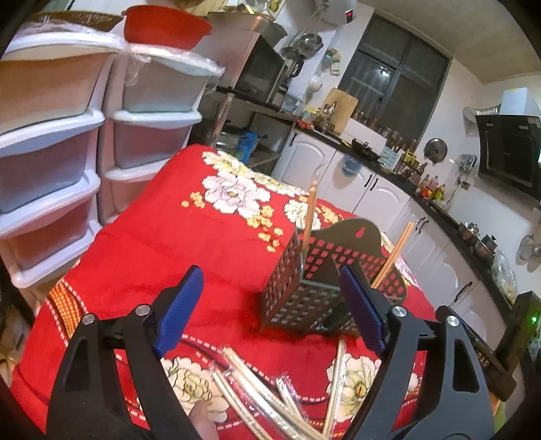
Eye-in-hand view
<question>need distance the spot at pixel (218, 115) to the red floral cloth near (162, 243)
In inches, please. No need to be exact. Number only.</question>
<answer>22</answer>
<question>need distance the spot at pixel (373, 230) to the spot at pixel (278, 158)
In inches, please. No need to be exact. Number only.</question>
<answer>65</answer>
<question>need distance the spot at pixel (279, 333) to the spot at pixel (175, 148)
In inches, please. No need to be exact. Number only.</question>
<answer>25</answer>
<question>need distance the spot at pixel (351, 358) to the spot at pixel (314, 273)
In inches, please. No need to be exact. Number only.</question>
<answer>6</answer>
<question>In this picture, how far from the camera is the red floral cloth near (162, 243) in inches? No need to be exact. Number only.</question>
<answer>11</answer>
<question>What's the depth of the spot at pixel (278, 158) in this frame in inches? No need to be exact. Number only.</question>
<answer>72</answer>
